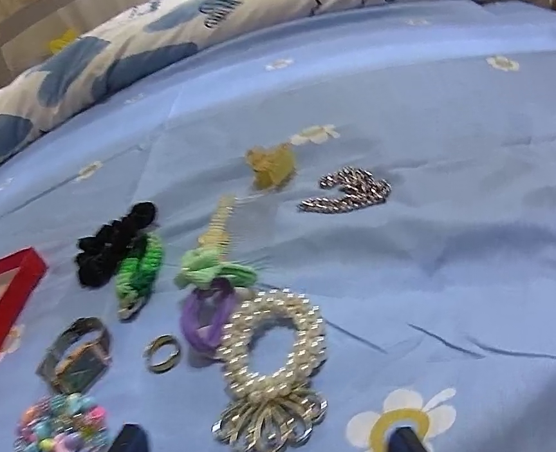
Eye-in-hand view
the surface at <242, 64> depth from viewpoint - 69.6 centimeters
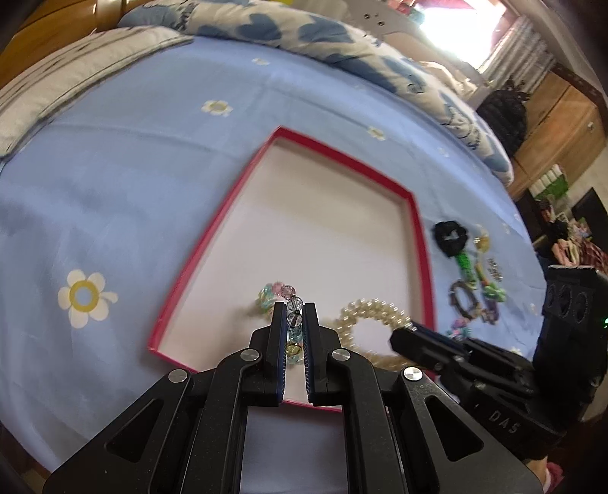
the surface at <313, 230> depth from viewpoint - 22.8 centimeters
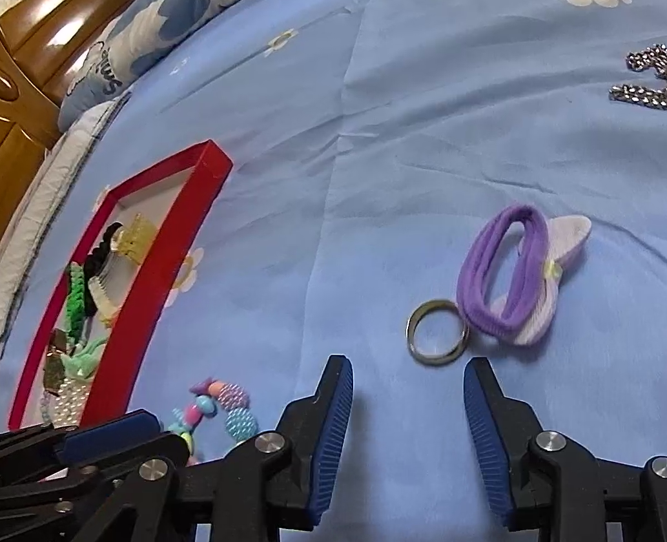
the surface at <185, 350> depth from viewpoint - 21.0 centimeters
